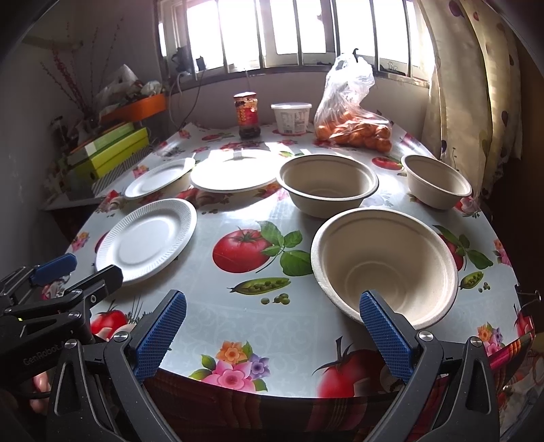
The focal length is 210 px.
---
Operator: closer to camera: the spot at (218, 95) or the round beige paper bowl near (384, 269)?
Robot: the round beige paper bowl near (384, 269)
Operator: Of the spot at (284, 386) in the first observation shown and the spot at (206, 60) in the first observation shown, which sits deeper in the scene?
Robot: the spot at (206, 60) in the first observation shown
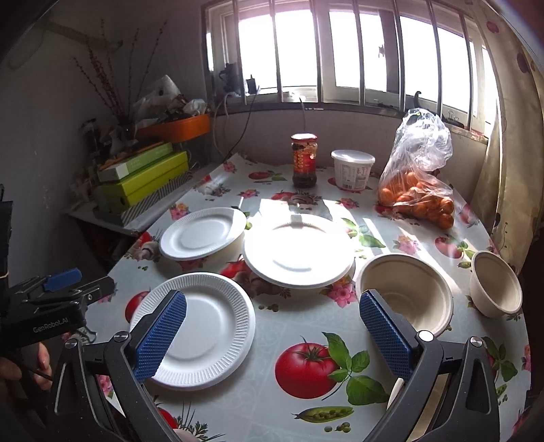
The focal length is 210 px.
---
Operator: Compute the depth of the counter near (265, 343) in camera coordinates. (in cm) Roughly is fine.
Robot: about 22 centimetres
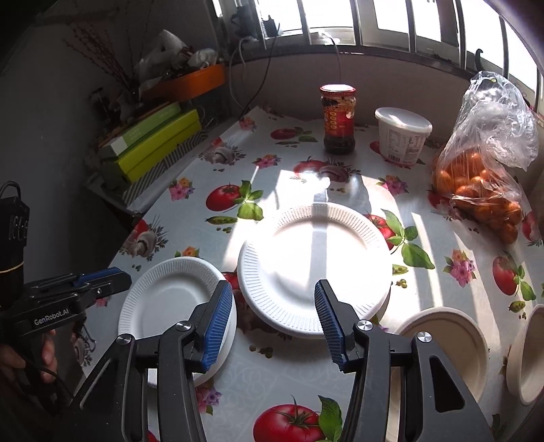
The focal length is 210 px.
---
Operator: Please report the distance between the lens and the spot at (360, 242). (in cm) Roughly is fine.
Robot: about 24 centimetres
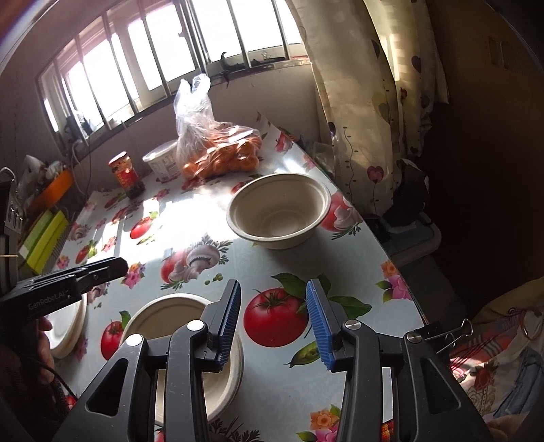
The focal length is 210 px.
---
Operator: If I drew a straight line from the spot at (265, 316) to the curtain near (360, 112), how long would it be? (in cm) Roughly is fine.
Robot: about 44 centimetres
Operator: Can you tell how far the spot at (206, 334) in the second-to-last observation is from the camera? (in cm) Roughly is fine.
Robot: about 7 centimetres
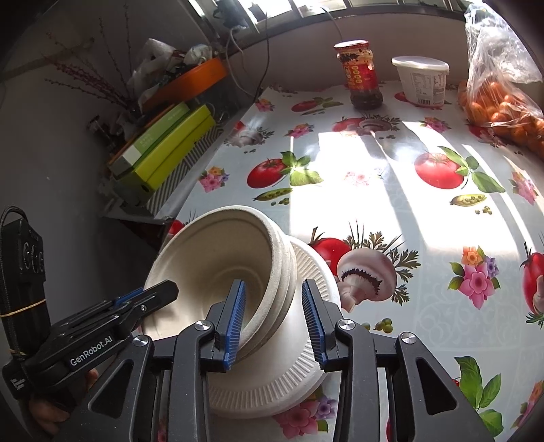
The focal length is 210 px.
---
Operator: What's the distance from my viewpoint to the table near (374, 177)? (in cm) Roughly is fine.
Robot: about 22 centimetres
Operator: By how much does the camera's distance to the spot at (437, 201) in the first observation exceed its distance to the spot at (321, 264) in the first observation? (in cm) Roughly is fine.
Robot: about 7 centimetres
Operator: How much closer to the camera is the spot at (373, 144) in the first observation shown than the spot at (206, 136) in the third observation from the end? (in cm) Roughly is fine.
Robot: 15 centimetres
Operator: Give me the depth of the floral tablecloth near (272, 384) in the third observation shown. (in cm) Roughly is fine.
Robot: about 16 centimetres
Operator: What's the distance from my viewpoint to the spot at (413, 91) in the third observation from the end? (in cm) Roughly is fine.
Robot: about 34 centimetres
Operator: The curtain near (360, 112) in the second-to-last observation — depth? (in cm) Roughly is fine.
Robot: about 38 centimetres
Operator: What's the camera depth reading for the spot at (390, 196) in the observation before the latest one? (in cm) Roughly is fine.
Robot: about 45 centimetres
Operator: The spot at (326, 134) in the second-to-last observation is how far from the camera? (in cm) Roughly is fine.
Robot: about 66 centimetres
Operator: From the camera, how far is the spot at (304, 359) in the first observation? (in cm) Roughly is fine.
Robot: about 14 centimetres
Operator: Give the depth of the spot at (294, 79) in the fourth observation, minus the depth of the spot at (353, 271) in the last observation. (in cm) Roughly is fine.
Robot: 39 centimetres
